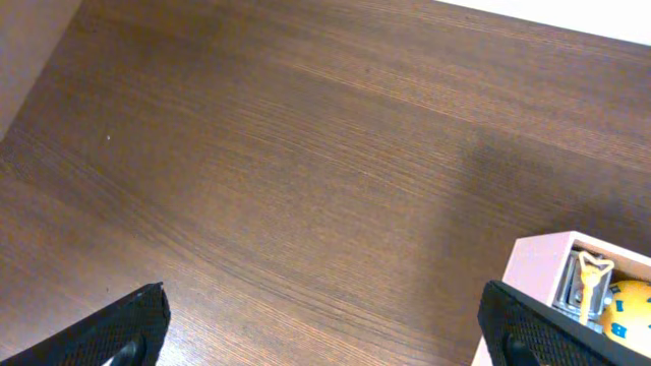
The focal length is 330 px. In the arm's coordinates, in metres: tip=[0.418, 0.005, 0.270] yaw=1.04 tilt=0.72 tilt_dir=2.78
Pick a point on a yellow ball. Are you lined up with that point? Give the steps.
Yellow ball: pixel (625, 320)
Where the gripper would land if lowered vertically: (361, 276)
Gap right in the image ≈ 0.216 m
Gap up in the image ≈ -0.031 m
Image right, in the arm's axes = (cos(yaw), sin(yaw)) = (cos(1.04), sin(1.04)) = (0.506, 0.862)
Image up, in the arm's axes = (-sin(yaw), cos(yaw)) = (-0.862, 0.506)
Move = gap right * image right + gap up * image up = 0.216 * (0.506, 0.862) + (-0.031) * (-0.862, 0.506) = (0.136, 0.171) m
New position = tip + move = (0.418, 0.005) + (0.136, 0.171) = (0.554, 0.176) m
Length of the move = sqrt(0.136^2 + 0.171^2) = 0.218 m
Lined up (within 0.02 m)? 0.218 >= 0.02, so no
